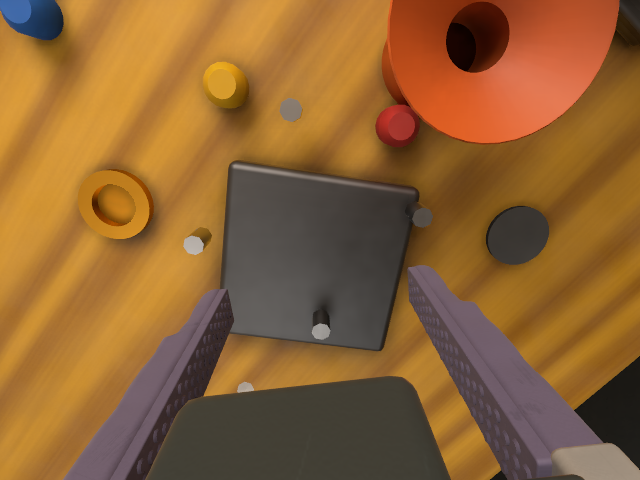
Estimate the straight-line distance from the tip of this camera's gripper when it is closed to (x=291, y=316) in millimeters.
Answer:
130

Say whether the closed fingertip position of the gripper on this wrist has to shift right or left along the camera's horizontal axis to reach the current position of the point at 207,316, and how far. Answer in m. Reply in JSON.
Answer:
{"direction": "left", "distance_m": 0.043}

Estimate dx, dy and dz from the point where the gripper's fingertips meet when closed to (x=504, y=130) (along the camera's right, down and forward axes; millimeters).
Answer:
(89, -77, 8)

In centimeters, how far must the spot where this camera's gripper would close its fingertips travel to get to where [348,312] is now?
13.0

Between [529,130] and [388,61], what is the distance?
111 millimetres

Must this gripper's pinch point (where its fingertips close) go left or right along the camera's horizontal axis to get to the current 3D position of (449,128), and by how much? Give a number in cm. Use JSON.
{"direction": "right", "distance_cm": 6.2}

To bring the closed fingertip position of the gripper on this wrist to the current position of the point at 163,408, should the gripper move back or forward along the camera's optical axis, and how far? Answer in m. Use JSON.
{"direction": "back", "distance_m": 0.072}

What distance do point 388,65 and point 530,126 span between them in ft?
0.36

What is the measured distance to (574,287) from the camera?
307 mm

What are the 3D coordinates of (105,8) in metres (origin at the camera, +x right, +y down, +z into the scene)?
(-0.140, -0.151, 0.238)

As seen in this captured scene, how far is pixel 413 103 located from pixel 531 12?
0.07 meters

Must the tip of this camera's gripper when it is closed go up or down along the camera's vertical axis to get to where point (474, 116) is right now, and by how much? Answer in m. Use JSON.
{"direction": "up", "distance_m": 0.085}

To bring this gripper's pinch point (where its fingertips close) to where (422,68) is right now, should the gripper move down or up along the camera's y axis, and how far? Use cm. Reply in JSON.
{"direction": "up", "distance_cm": 10.6}

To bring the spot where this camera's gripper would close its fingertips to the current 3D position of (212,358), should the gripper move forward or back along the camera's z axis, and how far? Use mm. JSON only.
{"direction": "back", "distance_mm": 34}

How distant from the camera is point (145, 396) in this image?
0.10 m

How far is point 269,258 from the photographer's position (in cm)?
27.5

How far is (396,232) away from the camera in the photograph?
27.0 centimetres

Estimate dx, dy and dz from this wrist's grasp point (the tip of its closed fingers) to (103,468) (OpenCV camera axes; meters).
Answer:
(-0.046, 0.024, -0.089)

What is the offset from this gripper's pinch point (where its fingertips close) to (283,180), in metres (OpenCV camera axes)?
(-0.025, -0.067, 0.090)

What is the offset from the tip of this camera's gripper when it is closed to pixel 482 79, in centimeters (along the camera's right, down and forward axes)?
(8.3, -10.6, 1.8)
